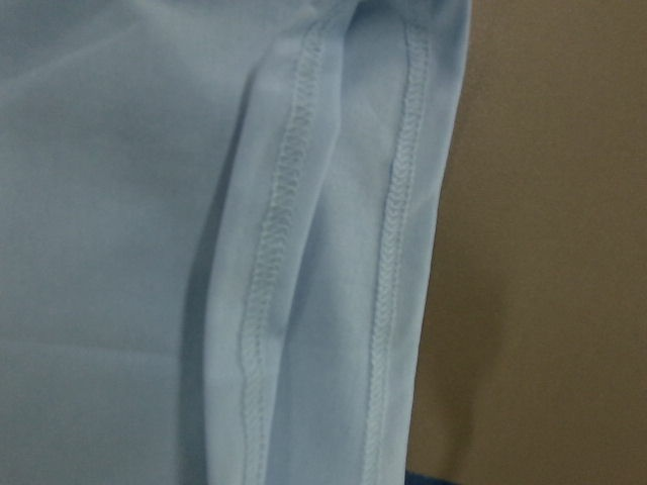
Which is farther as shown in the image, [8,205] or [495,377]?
[495,377]

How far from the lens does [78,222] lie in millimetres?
137

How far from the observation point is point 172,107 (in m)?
0.141

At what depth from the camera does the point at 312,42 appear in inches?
5.84

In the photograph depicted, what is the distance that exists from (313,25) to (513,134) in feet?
0.260

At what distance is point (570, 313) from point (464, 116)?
8.3cm

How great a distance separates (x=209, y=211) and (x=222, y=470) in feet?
0.269

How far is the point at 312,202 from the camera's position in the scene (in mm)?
150

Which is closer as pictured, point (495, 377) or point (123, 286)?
point (123, 286)

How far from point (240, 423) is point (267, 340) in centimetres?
2.8

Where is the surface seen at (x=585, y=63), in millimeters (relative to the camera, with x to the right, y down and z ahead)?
(96, -66, 172)

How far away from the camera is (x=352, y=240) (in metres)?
0.153

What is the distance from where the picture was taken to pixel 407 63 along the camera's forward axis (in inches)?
6.10

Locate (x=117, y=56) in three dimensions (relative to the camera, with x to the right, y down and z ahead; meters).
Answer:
(-0.061, -0.055, 0.138)

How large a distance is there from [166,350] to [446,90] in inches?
4.85

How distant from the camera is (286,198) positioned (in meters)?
0.149

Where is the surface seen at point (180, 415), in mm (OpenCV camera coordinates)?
(-44, 54, 143)

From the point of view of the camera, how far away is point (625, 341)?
17.9cm

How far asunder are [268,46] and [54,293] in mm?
99

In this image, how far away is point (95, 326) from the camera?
0.138 meters
